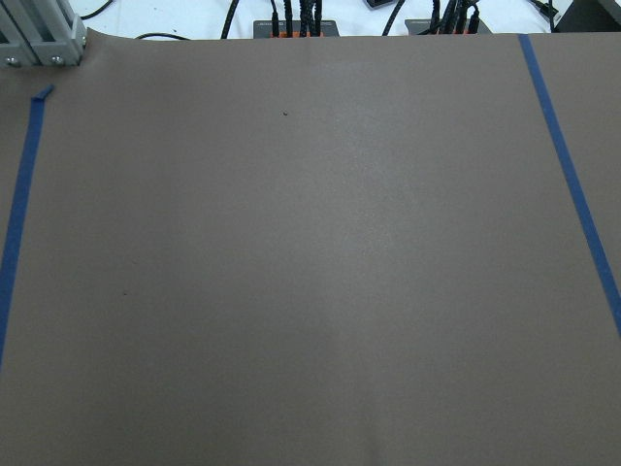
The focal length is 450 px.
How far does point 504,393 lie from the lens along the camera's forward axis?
0.906 feet

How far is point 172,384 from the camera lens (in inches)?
10.44

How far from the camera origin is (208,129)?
1.113 ft

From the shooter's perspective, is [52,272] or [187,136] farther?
[187,136]

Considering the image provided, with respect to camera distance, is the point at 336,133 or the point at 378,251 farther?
the point at 336,133

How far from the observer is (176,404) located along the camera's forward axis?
261mm

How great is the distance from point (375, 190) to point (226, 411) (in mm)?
178

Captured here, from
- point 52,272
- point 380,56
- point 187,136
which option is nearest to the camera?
point 52,272

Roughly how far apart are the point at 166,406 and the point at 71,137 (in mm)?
205

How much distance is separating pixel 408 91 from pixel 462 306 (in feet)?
0.59

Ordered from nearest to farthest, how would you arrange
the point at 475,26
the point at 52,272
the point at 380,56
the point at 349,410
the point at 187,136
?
the point at 349,410
the point at 52,272
the point at 187,136
the point at 380,56
the point at 475,26

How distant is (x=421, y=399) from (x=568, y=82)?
298 mm

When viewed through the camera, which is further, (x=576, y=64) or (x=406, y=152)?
(x=576, y=64)

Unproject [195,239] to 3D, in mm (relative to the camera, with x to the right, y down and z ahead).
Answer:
(-79, 5, 303)

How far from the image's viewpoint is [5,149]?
0.32 m

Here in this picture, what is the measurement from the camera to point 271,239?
30.7 cm

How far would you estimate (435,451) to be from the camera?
0.854 ft

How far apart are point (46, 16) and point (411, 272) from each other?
0.31 meters

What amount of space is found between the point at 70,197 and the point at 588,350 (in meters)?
0.36

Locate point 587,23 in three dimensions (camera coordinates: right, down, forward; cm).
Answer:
(30.9, -23.2, 49.9)

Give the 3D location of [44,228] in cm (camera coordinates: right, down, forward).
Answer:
(-17.8, -0.2, 29.9)

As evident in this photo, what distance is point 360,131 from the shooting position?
13.71 inches

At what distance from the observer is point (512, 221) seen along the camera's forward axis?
32.5 cm
